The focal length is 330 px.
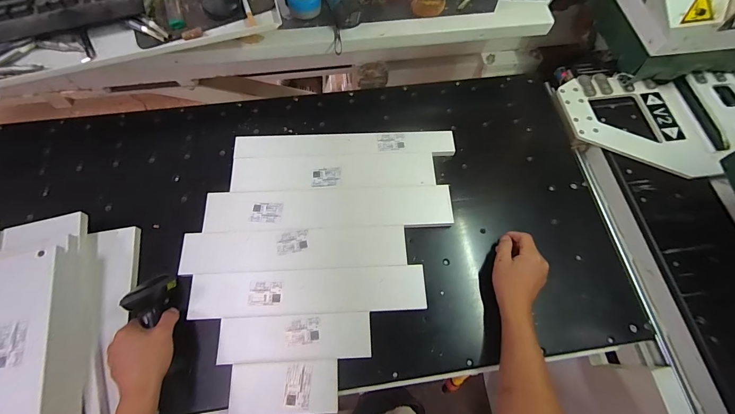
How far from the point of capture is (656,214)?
26.39 inches

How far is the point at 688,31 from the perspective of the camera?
2.091ft

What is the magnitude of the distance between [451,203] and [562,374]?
49.1cm

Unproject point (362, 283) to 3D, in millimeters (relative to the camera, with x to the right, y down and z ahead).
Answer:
(-8, 133, 580)

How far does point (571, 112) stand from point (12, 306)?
1.06 m

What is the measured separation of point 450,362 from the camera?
55.2 centimetres

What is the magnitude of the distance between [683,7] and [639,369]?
679 mm

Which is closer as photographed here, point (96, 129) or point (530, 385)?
point (530, 385)

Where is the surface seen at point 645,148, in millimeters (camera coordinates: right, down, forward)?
(599, -126, 715)

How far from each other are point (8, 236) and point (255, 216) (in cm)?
42.7

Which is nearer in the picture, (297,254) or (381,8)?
(297,254)

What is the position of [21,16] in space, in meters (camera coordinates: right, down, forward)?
(-0.513, -0.283, 0.492)

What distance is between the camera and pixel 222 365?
52.4 cm

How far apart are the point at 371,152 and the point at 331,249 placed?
21.9 cm

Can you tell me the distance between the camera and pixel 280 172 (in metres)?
0.67

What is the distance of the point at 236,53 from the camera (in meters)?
0.64

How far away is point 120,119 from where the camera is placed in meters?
0.72

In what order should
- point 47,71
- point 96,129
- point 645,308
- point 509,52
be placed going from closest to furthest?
point 47,71 < point 645,308 < point 96,129 < point 509,52

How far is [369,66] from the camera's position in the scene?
1.05m

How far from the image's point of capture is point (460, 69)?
1127 mm

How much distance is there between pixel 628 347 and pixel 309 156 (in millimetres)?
736

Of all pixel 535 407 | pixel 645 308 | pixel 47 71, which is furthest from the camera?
pixel 645 308

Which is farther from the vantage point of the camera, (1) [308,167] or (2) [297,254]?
(1) [308,167]
